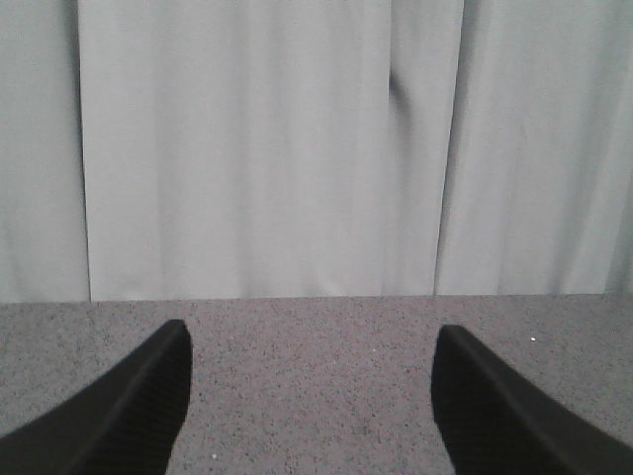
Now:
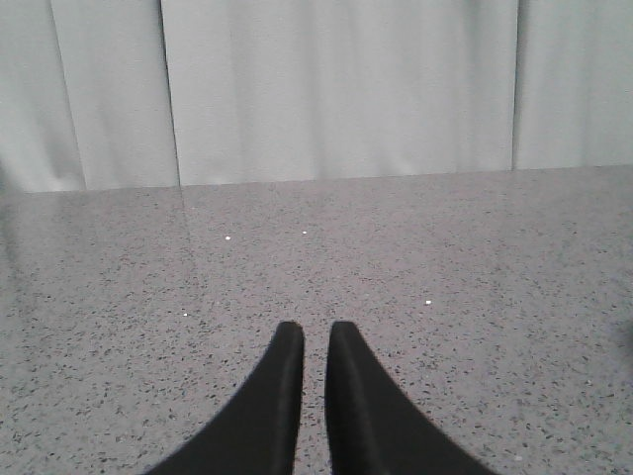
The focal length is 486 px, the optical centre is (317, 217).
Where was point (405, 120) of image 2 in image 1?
[334, 243]
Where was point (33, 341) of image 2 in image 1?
out of view
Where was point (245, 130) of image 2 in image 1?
[168, 247]
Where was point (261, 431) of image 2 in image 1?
on the gripper
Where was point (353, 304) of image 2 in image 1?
out of view
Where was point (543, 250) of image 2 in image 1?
hidden
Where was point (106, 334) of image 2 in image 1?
out of view
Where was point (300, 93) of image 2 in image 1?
[229, 213]
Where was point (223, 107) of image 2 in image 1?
[144, 224]
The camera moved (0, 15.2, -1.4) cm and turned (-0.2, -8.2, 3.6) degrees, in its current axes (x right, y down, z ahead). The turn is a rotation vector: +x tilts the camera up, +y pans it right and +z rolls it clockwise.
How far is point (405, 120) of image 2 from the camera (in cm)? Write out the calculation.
Match in image 1: (334, 243)
Lens distortion: small
Without the rotation = (334, 243) rotated by (0.2, 8.2, -3.6) degrees = (406, 238)
Parallax in y = 238 - 120 = 118 px
Pixels from centre = 238 - 217 = 21 px
Depth = (focal length * move down - pixels from centre * move ahead) / parallax = (486 * 15.2 - 21 * (-1.4)) / 118 = (7387.2 - (-29.4)) / 118 = 7416.6 / 118 = 62.9 cm
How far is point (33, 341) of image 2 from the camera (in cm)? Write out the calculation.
Match in image 1: out of view, so can't triangulate
Estimated depth ~ 31.0 cm
